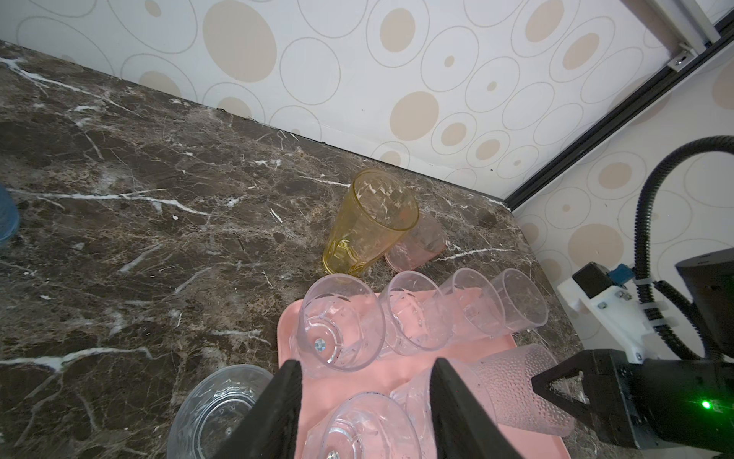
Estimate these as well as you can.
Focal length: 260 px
1. Please report the distance between the lens and the spot at pixel (187, 331). A rough figure will do.
26 cm
2. Distance from the spot at pixel (291, 243) to the spot at pixel (136, 183)? A rough figure will do.
20 cm
3. If I drew a straight line from the spot at pixel (356, 129) to the spot at pixel (159, 359), how long would it be? A rough figure will do.
47 cm
4. For this image, determine the depth of the spot at pixel (291, 243). A rough figure will do.
36 cm
5. The spot at pixel (356, 129) further away than the spot at pixel (159, 359)? Yes or no?
Yes
